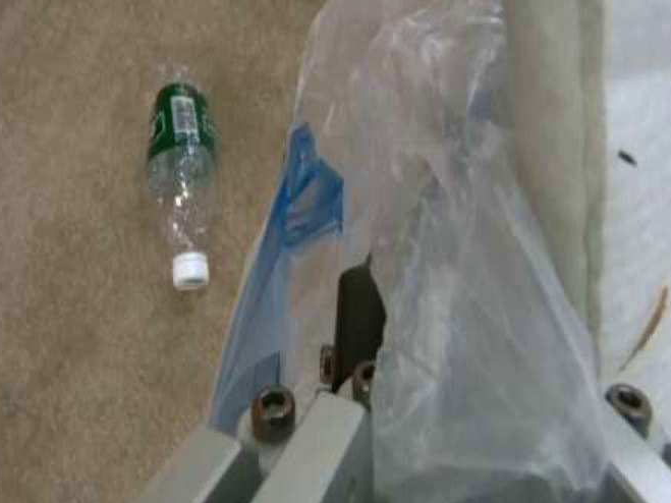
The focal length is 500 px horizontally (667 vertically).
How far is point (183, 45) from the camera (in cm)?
54.3
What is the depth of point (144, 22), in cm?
54.8
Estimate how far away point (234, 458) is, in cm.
8.3
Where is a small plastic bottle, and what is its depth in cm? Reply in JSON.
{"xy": [181, 168], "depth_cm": 43.5}
